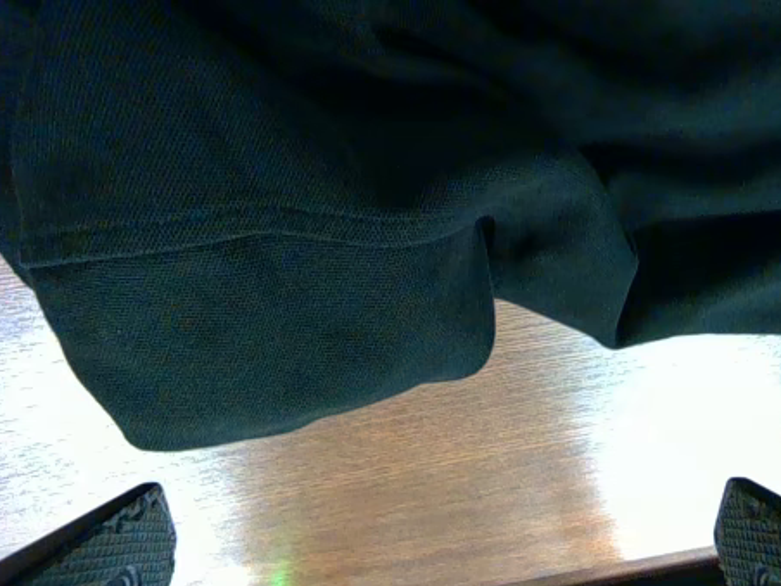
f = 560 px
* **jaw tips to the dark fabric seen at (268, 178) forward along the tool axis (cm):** 7
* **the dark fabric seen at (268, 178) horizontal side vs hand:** left
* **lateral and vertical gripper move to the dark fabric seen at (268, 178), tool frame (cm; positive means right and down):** [-4, -4]
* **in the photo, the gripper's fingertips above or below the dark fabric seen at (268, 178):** below
